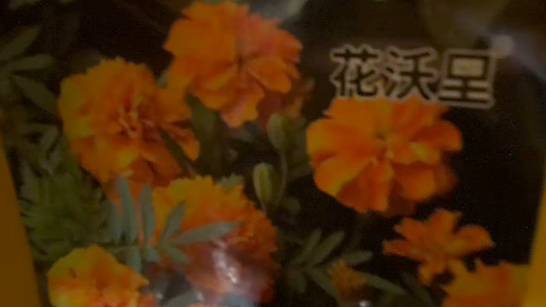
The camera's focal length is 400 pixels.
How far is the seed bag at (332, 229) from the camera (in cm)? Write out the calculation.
Real span ≈ 12.4 cm
Edges: (24, 231), (537, 228)
Apparent span = √((537 - 24)² + (231 - 228)²) = 513 px
Distance from the camera = focal length · real span / apparent span = 400 · 12.4 / 513 = 9.7 cm
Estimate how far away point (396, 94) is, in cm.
8.2
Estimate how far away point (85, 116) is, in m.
0.095
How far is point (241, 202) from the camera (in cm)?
9.2
